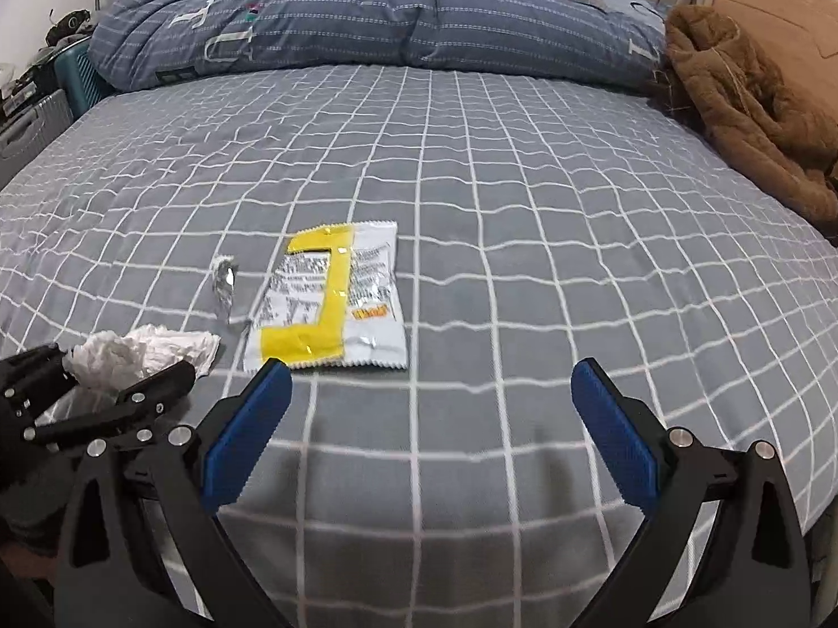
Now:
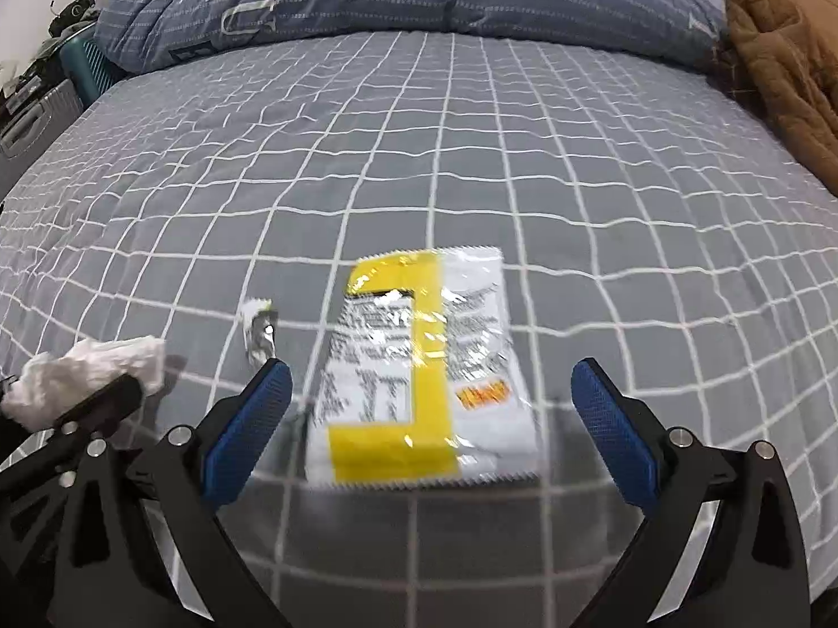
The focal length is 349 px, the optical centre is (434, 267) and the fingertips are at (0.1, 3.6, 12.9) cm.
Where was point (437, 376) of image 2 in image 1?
[340, 302]
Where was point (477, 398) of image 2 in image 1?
[365, 314]
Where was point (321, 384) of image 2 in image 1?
[261, 305]
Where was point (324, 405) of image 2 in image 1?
[261, 316]
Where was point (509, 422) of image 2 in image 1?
[385, 329]
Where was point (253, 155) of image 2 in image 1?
[228, 164]
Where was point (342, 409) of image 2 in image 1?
[272, 318]
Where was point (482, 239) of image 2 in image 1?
[386, 217]
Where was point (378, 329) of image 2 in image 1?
[304, 273]
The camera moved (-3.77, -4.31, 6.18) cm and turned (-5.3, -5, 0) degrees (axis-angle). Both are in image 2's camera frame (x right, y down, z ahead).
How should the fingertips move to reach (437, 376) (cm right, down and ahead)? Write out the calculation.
Match in image 1: (340, 302)
Lens distortion: small
Corrected for the turn = (340, 302) rotated by (5.3, 5, 0) degrees = (372, 269)
Shift in y = 269 - 376 = -107 px
Pixels from centre = 269 - 267 = 2 px
Depth = (focal length * move down - pixels from centre * move ahead) / shift = (349 * (-4.31) - 2 * 6.18) / (-107) = (-1504.19 - 12.36) / (-107) = -1516.55 / (-107) = 14.2 cm
Right of the camera ~ 0.2 cm
Down from the camera ~ 4.6 cm
From the fingertips = (right, down, depth) - fingertips = (0.2, 4.6, 14.2) - (0.1, 3.6, 12.9) = (0.1, 1.0, 1.3) cm
Would the fingertips close on that exact spot? maybe
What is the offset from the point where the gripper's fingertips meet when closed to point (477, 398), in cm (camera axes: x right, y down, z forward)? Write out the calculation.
Match in image 1: (365, 314)
Lens distortion: small
Corrected for the turn = (365, 314) rotated by (5.3, 5, 0) degrees = (397, 281)
Shift in y = 281 - 398 = -117 px
Pixels from centre = 281 - 267 = 14 px
Depth = (focal length * move down - pixels from centre * move ahead) / shift = (349 * (-4.31) - 14 * 6.18) / (-117) = (-1504.19 - 86.52) / (-117) = -1590.71 / (-117) = 13.6 cm
Right of the camera ~ 1.8 cm
Down from the camera ~ 5.4 cm
From the fingertips = (right, down, depth) - fingertips = (1.8, 5.4, 13.6) - (0.1, 3.6, 12.9) = (1.7, 1.8, 0.7) cm
Would the fingertips close on that exact spot? no
